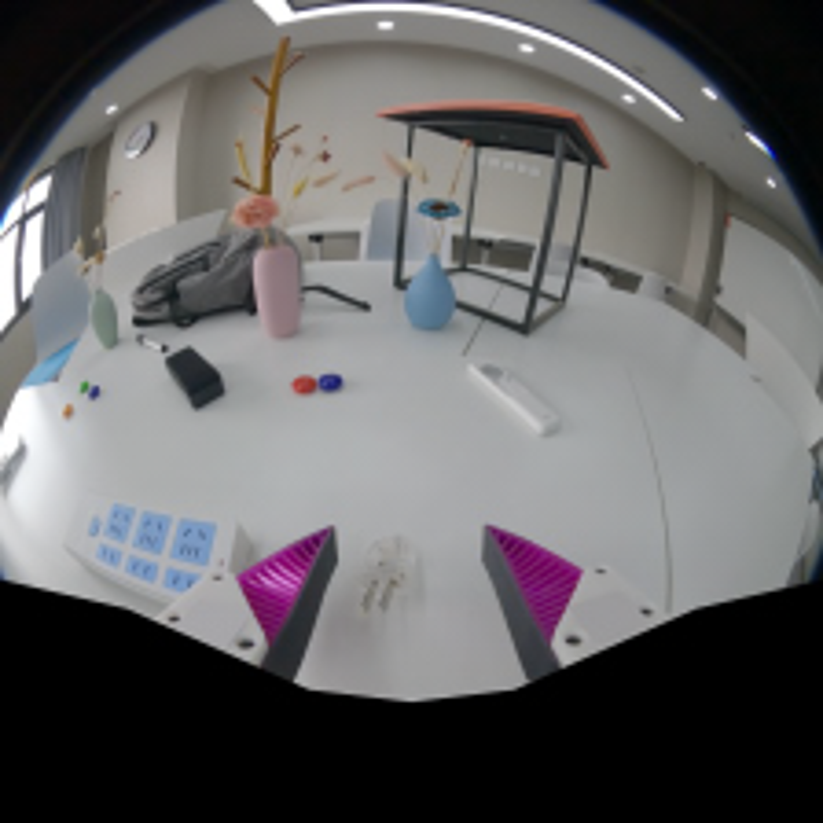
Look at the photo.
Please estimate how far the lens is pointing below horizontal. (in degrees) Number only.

38

